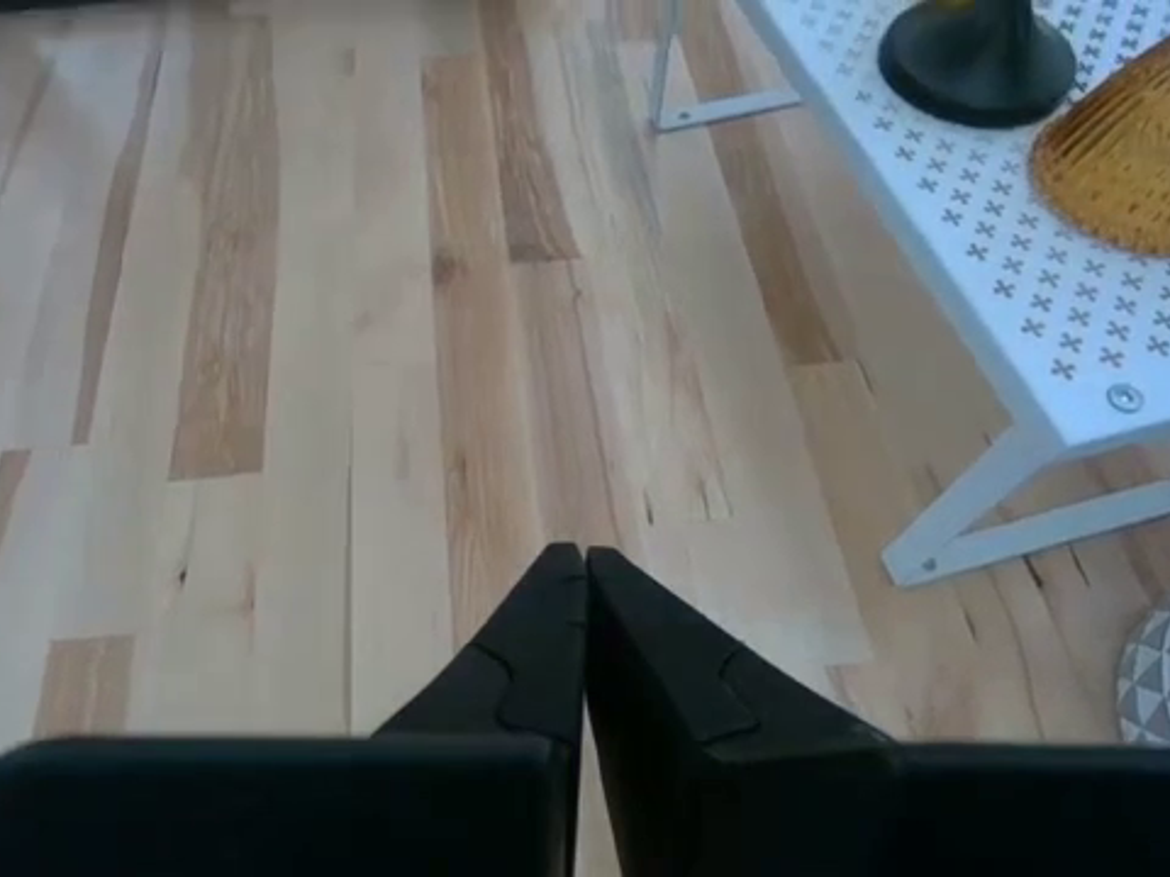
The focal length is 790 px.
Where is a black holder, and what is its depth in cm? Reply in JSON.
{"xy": [976, 57], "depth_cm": 28.1}
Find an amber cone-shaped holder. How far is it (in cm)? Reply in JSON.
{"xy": [1159, 157], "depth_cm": 24.2}
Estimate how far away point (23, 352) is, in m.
0.424
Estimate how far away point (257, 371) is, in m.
0.412
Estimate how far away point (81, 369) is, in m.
0.417
